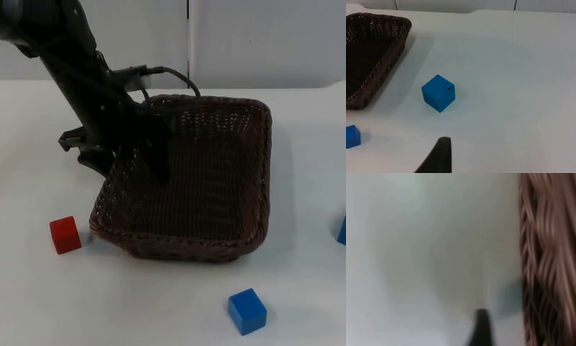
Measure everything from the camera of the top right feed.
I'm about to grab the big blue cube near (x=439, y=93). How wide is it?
That'd be about 67 mm.
